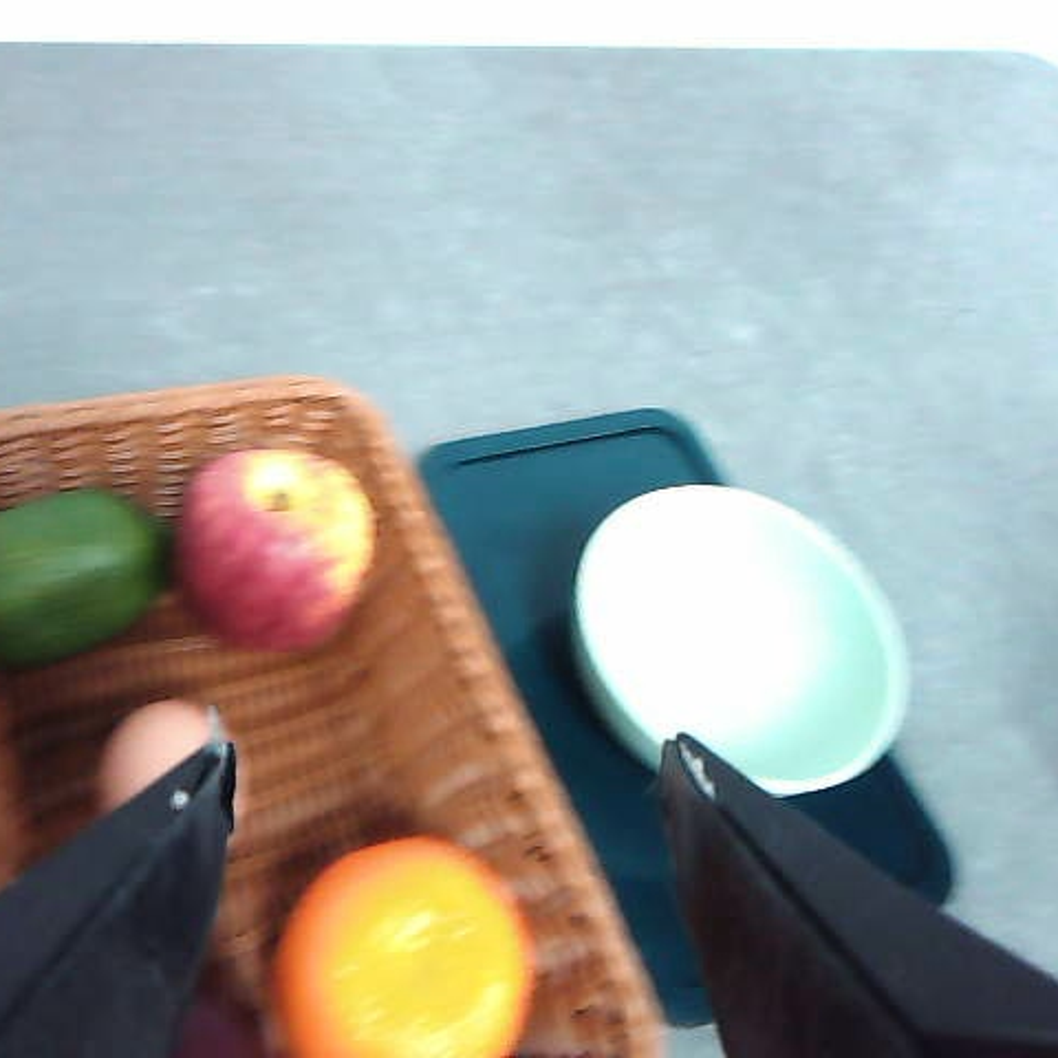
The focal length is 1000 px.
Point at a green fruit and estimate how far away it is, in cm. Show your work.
Pixel: (47, 574)
Opposite edges: (27, 500), (77, 651)
Apparent size = √((77 − 27)² + (651 − 500)²) = 159 px
Real size ≈ 5.5 cm
Distance = focal length × real size / apparent size = 1000 × 5.5 / 159 = 34.6 cm
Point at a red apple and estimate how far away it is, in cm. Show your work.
Pixel: (278, 545)
Opposite edges: (175, 549), (375, 549)
Apparent size = 375 − 175 = 200 px
Real size ≈ 7.3 cm
Distance = focal length × real size / apparent size = 1000 × 7.3 / 200 = 36.5 cm
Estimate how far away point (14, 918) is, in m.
0.085
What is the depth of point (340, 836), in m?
0.369
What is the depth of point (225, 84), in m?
0.624
